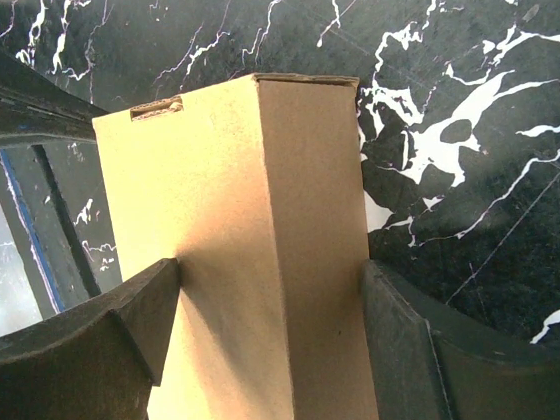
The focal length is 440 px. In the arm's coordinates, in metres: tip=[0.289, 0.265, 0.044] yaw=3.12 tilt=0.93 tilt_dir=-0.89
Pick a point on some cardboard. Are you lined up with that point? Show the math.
Cardboard: pixel (230, 157)
Going straight down, the gripper lands at: (268, 268)
Offset right in the picture ≈ 0.009 m, after correcting for the viewing angle (in raw pixels, the point is left of the landing spot)
Offset up in the picture ≈ 0.039 m
Picture right, in the arm's axes = (cos(yaw), sin(yaw)) = (cos(3.12), sin(3.12)) = (-1.000, 0.022)
Picture up, in the arm's axes = (-sin(yaw), cos(yaw)) = (-0.022, -1.000)
Move = offset right * picture right + offset up * picture up = 0.009 * (-1.000, 0.022) + 0.039 * (-0.022, -1.000) = (-0.010, -0.039) m
New position = tip + move = (0.289, 0.265) + (-0.010, -0.039) = (0.279, 0.226) m
Length of the move = sqrt((-0.010)^2 + (-0.039)^2) = 0.040 m
Lined up (within 0.02 m)? 0.040 >= 0.02, so no
